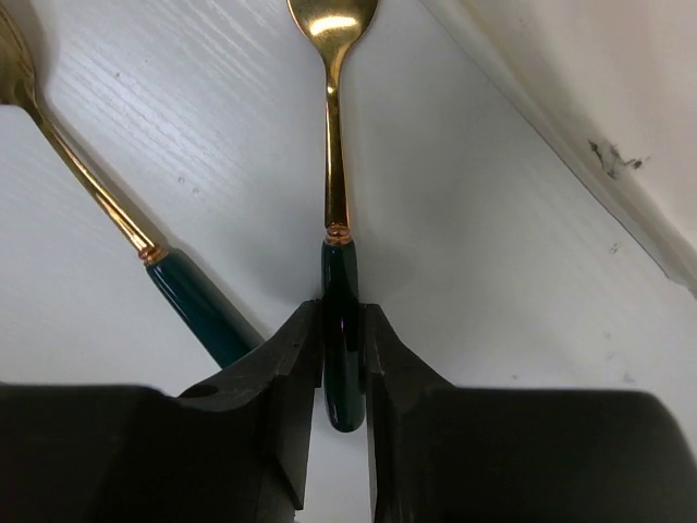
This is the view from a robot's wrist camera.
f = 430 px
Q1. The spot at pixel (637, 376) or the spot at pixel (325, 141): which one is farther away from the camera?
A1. the spot at pixel (637, 376)

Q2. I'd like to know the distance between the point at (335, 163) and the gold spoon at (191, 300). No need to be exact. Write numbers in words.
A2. six centimetres

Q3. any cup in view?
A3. No, there's no cup in view.

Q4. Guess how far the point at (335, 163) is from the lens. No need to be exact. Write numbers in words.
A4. twelve centimetres

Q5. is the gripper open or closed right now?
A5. It's closed on a dark green handle.

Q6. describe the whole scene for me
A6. Two gold utensils with dark green handles are on or just above a white surface, and both are cut off by the frame. Black gripper jaws are at the bottom, around the handle of the middle one. A whitish object with a raised edge and a dark smudge is at the upper right.

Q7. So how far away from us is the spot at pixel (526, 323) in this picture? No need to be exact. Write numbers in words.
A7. fifteen centimetres

